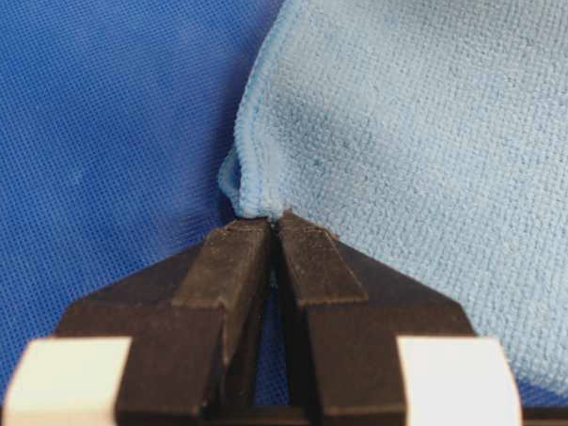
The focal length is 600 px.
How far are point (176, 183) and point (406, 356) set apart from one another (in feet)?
0.329

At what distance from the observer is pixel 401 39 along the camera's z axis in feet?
0.561

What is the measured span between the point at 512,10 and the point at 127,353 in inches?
5.68

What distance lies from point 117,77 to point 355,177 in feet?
0.247

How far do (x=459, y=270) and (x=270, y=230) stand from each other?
0.048m

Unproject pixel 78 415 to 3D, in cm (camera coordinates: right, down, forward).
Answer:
(-2.4, 2.3, 6.8)

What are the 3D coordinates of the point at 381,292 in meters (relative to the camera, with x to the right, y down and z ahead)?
(0.016, 0.013, 0.100)

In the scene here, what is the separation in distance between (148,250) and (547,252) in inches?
4.01

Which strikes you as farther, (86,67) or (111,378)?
(86,67)

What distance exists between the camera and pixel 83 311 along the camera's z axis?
0.293 ft

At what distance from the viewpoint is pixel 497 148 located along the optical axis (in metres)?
0.159

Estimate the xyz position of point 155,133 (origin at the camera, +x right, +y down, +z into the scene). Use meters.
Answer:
(-0.036, -0.023, 0.168)

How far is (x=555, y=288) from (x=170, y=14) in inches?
5.14

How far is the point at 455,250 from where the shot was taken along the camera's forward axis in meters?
0.151

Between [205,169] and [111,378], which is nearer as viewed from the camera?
[111,378]

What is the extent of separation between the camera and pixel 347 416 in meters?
0.072

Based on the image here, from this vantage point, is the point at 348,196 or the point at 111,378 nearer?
the point at 111,378

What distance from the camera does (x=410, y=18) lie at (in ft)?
0.567

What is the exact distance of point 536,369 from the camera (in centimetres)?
14.0

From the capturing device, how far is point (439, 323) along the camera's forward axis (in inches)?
3.49

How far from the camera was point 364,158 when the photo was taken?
158mm
